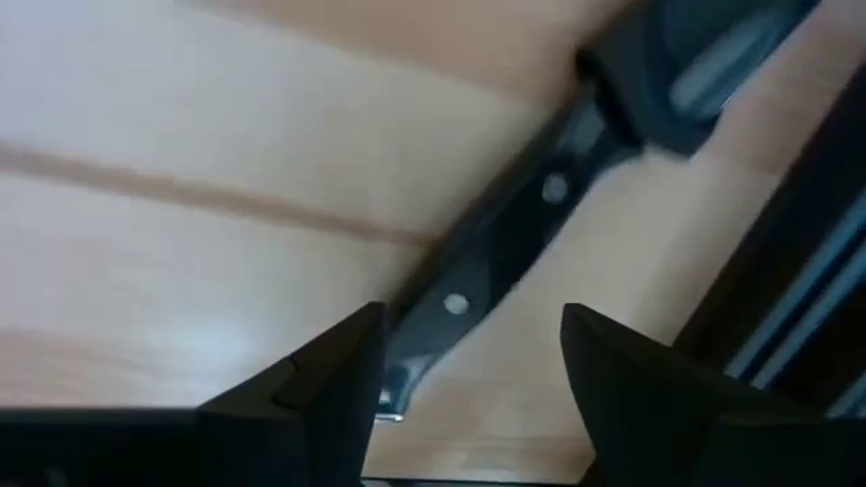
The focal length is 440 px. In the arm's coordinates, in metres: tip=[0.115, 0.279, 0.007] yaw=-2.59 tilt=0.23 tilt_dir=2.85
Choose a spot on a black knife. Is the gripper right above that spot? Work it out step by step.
Black knife: pixel (508, 264)
Spot straight below the gripper: (470, 304)
Offset right in the picture ≈ 0.010 m
Offset up in the picture ≈ 0.012 m
Picture right, in the arm's axes = (cos(yaw), sin(yaw)) = (cos(-2.59), sin(-2.59)) = (-0.852, -0.524)
Picture up, in the arm's axes = (-sin(yaw), cos(yaw)) = (0.524, -0.852)
Move = offset right × picture right + offset up × picture up = 0.010 × (-0.852, -0.524) + 0.012 × (0.524, -0.852) = (-0.002, -0.015) m
Target = tip + move = (0.115, 0.279) + (-0.002, -0.015) = (0.113, 0.264) m
Distance to move = √((-0.002)² + (-0.015)²) = 0.015 m
Lined up (within 0.02 m)? 0.015 < 0.02, so yes
